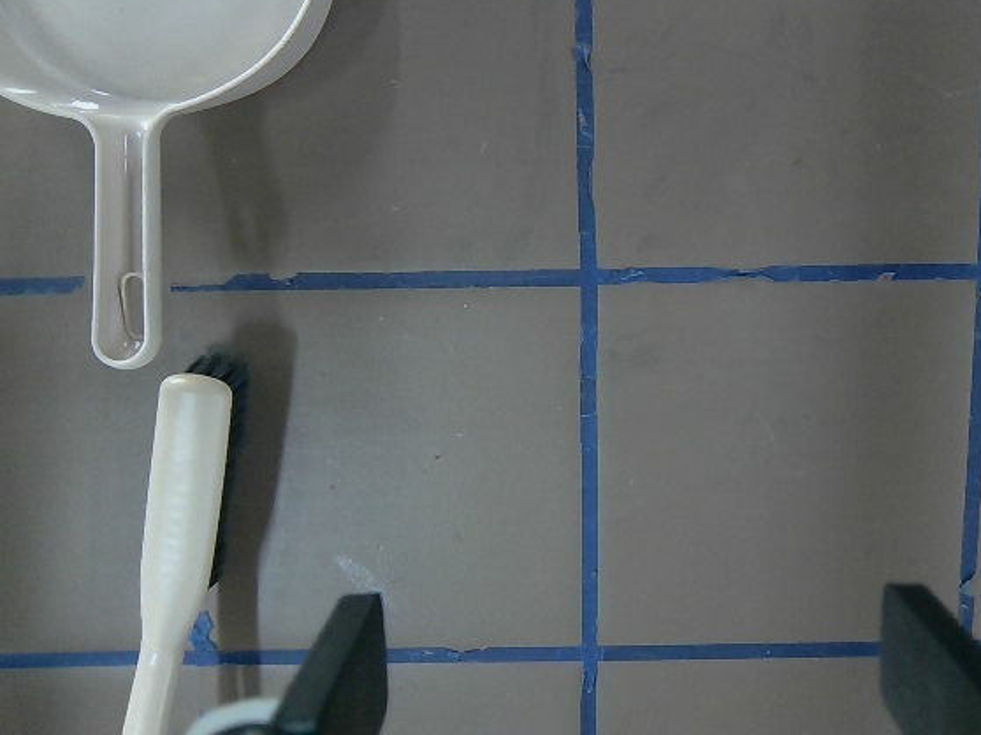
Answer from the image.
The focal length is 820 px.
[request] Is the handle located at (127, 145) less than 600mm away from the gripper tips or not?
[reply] Yes.
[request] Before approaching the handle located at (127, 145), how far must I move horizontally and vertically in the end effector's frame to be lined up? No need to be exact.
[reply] Left by 233mm and up by 114mm.
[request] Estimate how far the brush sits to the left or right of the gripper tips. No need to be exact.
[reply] Left by 210mm.
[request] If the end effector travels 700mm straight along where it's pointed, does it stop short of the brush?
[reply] No.
